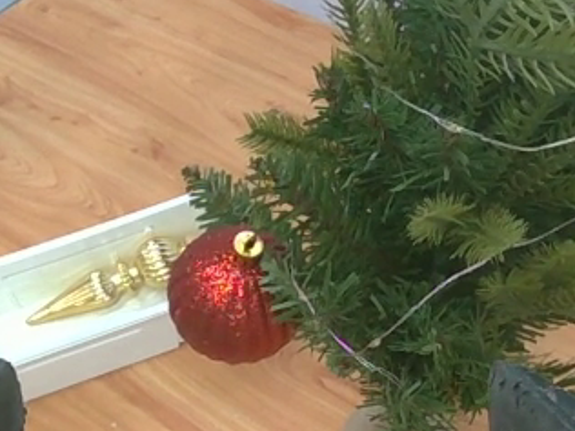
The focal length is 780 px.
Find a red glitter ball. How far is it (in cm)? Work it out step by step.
Position in the image: (232, 328)
Endpoints: (209, 229), (240, 362)
Size in the image = √((240 - 209)² + (362 - 229)²) = 137 px
Physical size ≈ 5.5 cm
Depth = focal length × physical size / size in the image = 780 × 5.5 / 137 = 31.3 cm
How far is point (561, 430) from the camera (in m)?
0.109
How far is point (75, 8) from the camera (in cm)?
86.4
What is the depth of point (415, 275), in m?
0.299
